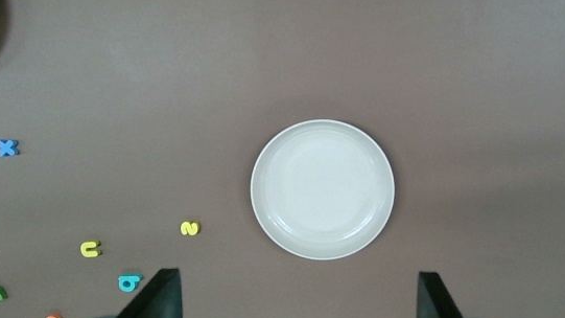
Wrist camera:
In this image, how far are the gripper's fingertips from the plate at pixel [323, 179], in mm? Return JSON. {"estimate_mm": 411}
